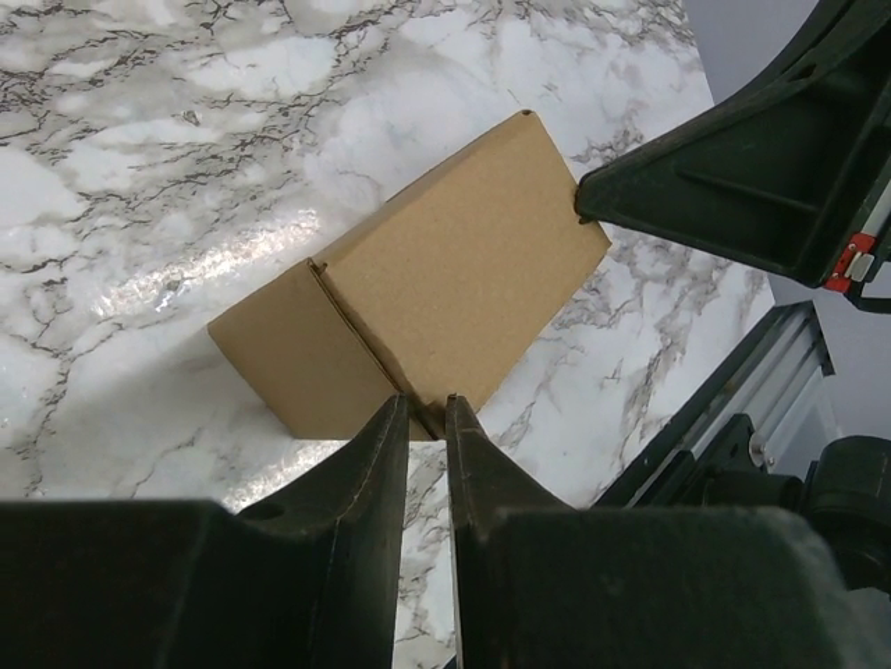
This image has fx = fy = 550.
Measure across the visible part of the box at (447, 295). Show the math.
True span ~ 14.0 cm
Endpoints: (275, 414), (572, 209)
Span in the image = sqrt((572 - 275)**2 + (414 - 209)**2) = 361 px
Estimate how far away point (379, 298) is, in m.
0.143
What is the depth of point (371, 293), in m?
0.142
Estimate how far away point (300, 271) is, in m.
0.140
